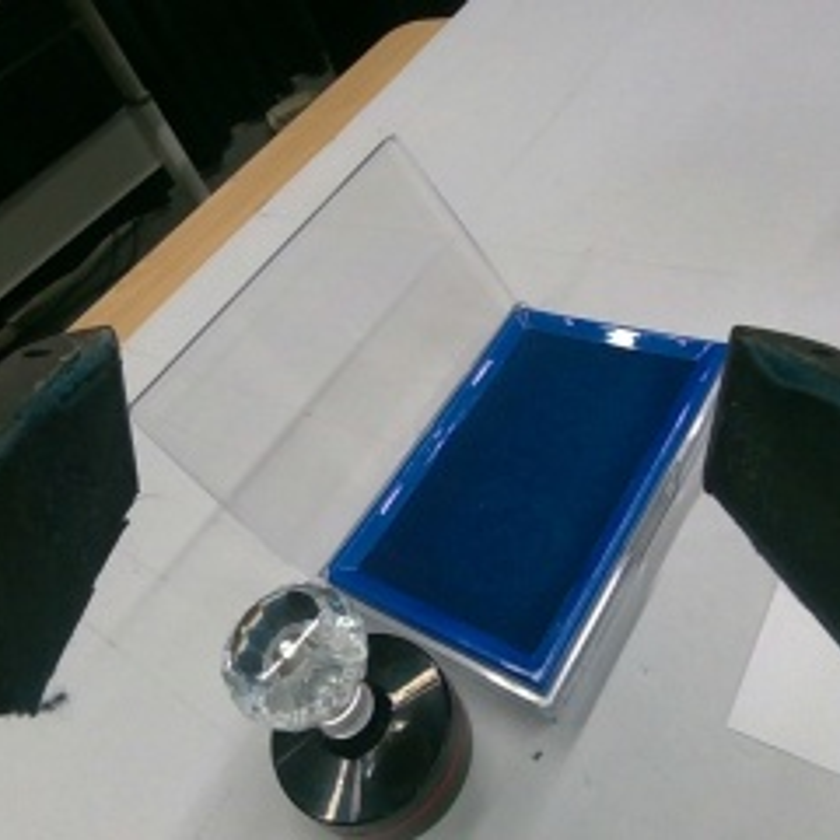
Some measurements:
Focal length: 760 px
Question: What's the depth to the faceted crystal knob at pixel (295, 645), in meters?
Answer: ~0.168 m

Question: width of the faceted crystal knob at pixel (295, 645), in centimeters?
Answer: ~3.2 cm

